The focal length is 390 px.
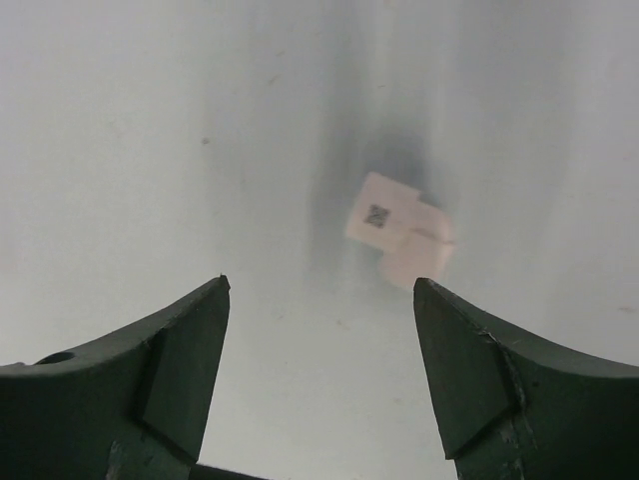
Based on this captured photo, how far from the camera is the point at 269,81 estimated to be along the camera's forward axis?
0.234 m

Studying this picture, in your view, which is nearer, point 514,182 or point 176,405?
point 176,405

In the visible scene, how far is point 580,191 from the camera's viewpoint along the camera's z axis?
20.7 centimetres

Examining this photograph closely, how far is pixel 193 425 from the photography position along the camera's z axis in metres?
0.109

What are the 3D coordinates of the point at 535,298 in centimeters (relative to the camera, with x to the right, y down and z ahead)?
(12.2, 3.2, 22.3)

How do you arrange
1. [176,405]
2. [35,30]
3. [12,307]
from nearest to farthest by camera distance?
1. [176,405]
2. [35,30]
3. [12,307]

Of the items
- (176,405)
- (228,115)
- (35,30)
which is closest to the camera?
(176,405)

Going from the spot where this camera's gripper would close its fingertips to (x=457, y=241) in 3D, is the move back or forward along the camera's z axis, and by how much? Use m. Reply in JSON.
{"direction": "forward", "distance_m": 0.078}

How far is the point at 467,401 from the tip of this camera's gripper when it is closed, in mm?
69

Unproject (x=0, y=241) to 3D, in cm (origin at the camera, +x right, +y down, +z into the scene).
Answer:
(-25.9, -0.1, 31.0)

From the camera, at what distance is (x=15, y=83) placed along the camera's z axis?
27.7 centimetres

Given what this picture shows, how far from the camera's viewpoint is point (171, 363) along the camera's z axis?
9.3 centimetres

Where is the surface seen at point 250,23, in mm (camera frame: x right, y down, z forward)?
(-44, -130, 230)

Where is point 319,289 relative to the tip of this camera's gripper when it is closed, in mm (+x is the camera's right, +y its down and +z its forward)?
(-2, 13, 104)

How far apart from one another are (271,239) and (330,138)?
0.244 feet

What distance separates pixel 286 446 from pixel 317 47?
0.885ft

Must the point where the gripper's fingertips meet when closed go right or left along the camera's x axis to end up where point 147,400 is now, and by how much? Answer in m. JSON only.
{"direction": "left", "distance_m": 0.036}

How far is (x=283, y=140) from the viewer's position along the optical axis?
9.43 inches

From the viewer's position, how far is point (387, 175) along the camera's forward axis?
0.752 ft

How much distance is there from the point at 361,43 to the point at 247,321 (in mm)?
190

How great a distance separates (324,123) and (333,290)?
103 millimetres

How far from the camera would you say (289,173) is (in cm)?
24.3

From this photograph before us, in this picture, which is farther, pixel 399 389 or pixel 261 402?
pixel 261 402

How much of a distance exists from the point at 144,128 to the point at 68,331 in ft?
0.586

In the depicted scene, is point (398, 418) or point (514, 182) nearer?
point (514, 182)

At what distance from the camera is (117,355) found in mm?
77

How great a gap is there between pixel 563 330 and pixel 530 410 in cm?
18.8
